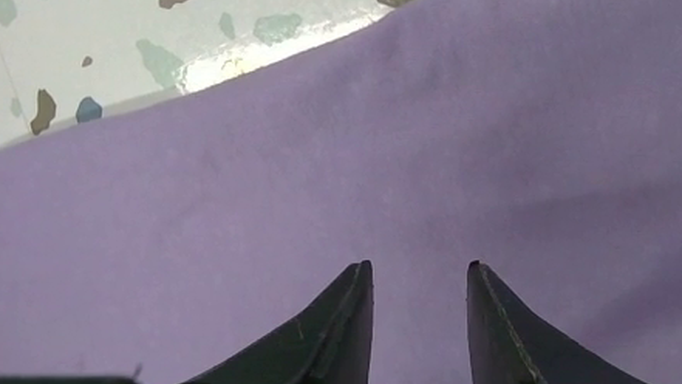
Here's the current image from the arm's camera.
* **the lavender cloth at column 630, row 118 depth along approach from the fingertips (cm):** 4.3
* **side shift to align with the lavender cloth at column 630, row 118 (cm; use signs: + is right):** 5.8
